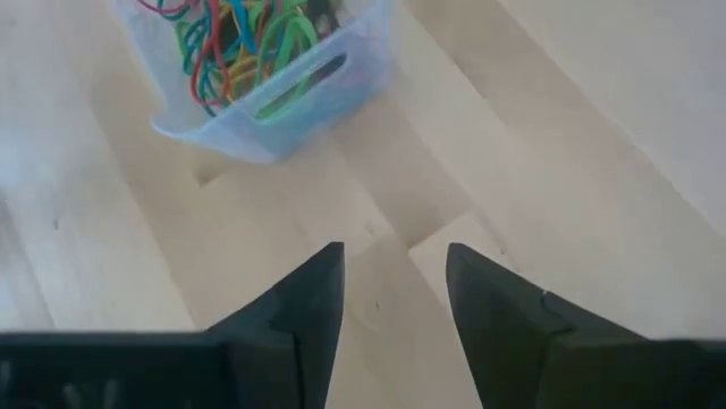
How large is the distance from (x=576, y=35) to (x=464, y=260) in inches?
8.17

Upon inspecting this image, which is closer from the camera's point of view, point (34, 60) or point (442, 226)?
point (442, 226)

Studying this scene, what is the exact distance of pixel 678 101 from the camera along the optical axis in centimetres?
20.9

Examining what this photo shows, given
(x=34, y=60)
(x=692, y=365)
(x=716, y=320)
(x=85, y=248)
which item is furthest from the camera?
(x=34, y=60)

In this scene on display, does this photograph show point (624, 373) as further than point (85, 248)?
No

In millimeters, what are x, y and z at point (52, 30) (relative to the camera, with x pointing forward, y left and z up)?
(307, 260, 147)

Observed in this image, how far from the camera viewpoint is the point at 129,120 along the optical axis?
27.5 cm

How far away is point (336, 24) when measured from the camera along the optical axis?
242mm

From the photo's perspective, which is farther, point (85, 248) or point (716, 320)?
point (85, 248)

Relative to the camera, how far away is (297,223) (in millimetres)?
236

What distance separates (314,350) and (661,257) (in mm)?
211

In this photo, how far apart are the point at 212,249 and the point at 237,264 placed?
0.021 m

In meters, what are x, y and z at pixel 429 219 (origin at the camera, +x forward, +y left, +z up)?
(0.222, -0.041, -0.009)

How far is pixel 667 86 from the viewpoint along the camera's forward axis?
211 mm

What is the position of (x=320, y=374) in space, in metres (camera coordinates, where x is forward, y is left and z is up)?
(0.077, 0.009, -0.035)

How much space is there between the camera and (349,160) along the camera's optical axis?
9.36 inches

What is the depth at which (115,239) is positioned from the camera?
0.848ft

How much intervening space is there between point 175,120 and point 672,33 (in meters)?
0.325

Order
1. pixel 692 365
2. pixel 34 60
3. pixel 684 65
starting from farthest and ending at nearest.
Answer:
pixel 34 60, pixel 684 65, pixel 692 365

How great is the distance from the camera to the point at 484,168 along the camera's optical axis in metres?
0.221

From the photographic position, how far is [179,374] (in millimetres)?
35

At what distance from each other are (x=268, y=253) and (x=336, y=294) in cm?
15.7

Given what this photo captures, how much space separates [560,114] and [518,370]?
195mm
